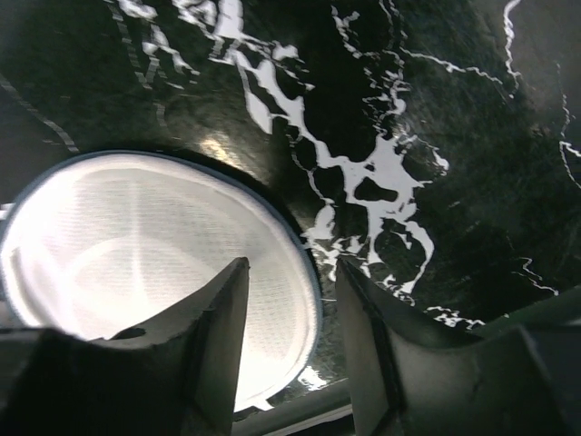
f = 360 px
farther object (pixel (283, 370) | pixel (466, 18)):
pixel (283, 370)
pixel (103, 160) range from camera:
5.8 inches
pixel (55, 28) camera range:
5.0 inches
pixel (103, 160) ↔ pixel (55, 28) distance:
1.9 inches
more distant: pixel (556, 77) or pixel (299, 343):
pixel (299, 343)
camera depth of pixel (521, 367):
1.3 inches
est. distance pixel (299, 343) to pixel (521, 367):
6.2 inches
